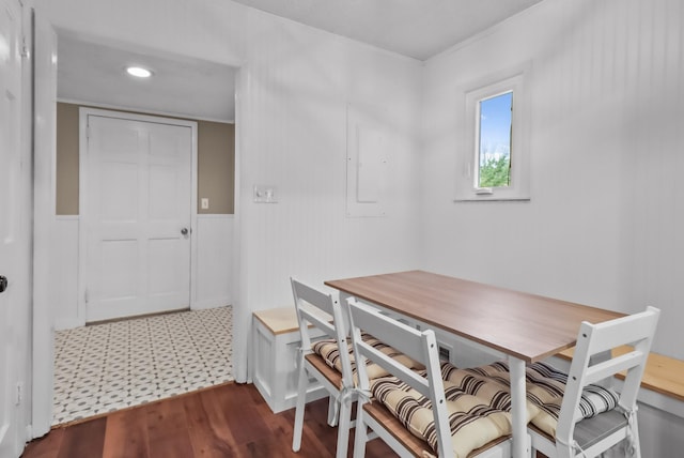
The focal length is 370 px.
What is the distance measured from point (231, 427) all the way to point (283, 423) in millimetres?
272

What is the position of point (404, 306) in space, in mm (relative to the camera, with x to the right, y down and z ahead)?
(255, 316, 1495)

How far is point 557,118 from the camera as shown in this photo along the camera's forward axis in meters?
2.15

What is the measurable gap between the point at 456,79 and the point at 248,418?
2698mm

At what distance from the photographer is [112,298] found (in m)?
3.66

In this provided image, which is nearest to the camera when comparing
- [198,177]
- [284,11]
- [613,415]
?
[613,415]

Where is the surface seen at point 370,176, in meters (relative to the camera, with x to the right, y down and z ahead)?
(0.22, -0.41, 2.87)

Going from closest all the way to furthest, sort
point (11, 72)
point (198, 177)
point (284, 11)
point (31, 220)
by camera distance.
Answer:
point (11, 72) < point (31, 220) < point (284, 11) < point (198, 177)

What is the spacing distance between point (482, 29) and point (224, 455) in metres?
2.99

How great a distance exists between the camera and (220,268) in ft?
13.8

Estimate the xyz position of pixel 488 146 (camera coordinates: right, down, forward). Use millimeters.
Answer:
(1041, -587, 2596)

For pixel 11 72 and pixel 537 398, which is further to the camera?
pixel 11 72

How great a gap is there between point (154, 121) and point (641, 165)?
4.01 metres

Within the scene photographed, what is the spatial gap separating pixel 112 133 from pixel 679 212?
4.33 metres

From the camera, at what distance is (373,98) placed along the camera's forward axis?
9.39 ft

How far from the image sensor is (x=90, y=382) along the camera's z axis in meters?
2.38

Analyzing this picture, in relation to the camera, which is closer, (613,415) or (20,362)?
(613,415)

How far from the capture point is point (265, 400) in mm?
2184

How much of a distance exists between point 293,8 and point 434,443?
2423 mm

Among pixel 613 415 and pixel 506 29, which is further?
pixel 506 29

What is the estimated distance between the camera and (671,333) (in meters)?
1.73

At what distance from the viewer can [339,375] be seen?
4.99 feet

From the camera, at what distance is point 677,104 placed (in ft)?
5.54
